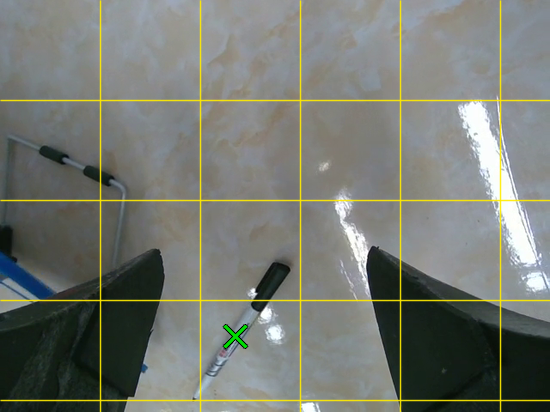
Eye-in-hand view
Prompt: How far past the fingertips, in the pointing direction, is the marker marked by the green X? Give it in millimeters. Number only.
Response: 16

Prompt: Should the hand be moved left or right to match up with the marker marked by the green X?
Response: left

